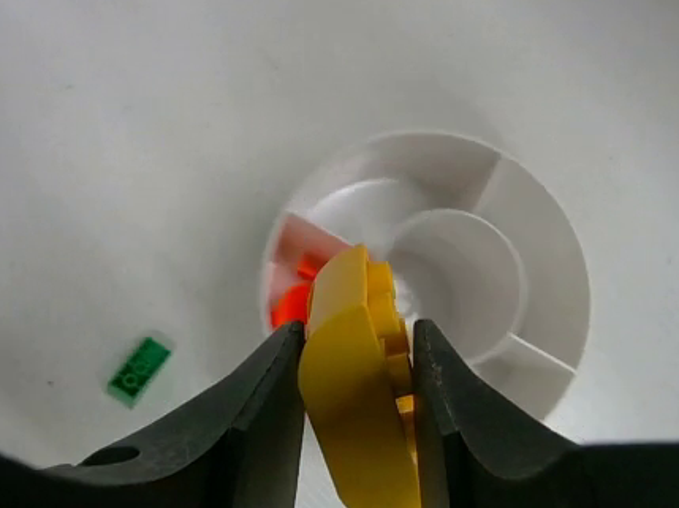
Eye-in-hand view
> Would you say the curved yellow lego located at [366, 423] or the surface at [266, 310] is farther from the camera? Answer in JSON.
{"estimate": "surface at [266, 310]"}
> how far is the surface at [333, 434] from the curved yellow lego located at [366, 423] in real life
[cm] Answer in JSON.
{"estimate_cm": 0.8}
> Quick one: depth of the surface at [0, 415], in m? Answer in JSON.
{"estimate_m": 0.327}
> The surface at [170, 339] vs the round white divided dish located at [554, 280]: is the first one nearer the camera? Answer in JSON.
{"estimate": false}
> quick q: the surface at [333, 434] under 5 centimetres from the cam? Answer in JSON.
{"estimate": false}
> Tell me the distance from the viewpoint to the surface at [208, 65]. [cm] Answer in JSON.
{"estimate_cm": 37.2}
